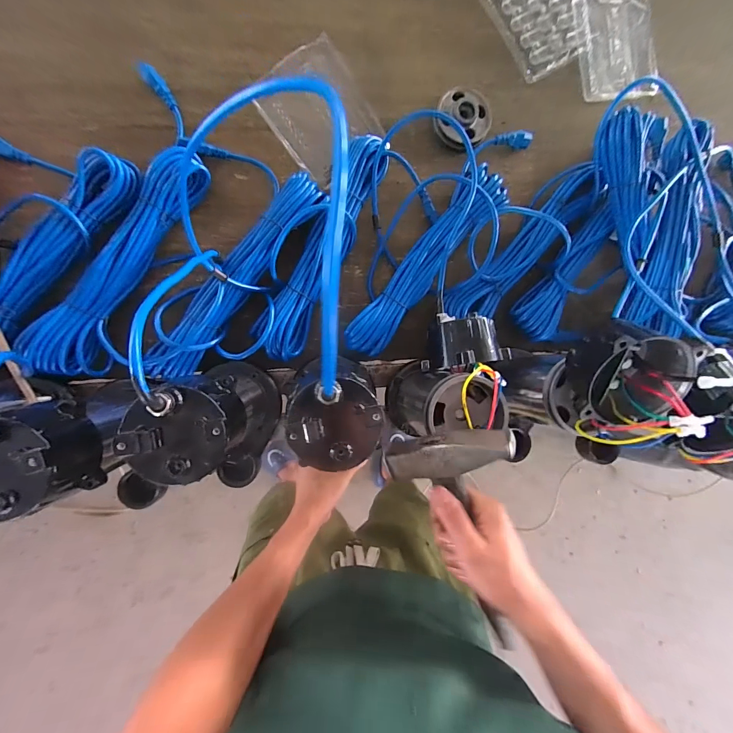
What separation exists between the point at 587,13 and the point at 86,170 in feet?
2.603

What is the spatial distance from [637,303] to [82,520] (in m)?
1.720

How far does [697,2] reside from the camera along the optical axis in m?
0.729

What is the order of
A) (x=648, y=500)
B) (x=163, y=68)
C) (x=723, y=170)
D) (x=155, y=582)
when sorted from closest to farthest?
(x=163, y=68) → (x=723, y=170) → (x=155, y=582) → (x=648, y=500)

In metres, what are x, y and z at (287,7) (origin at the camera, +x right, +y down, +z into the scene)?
(-0.127, -0.580, 0.576)

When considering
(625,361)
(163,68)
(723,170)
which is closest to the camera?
(625,361)

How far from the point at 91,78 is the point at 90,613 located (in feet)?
5.394

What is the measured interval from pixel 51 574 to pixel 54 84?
1.519 metres

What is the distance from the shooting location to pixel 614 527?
61.61 inches

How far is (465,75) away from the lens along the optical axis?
0.597 m

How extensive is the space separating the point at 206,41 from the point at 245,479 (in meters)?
0.667

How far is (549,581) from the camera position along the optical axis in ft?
4.974

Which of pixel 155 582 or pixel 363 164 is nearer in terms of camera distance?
pixel 363 164

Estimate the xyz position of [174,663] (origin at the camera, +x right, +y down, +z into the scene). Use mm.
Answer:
(-173, 267, 321)

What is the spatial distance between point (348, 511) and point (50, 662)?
1.220m

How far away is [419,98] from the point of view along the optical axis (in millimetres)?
580

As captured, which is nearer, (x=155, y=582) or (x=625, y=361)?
(x=625, y=361)

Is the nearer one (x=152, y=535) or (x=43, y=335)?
(x=43, y=335)

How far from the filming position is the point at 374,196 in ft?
1.732

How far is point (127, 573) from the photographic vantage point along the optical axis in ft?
4.098

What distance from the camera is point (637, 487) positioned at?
1.519m

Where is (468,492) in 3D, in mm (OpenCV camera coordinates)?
(100, 122, 347)

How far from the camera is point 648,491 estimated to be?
1562 millimetres
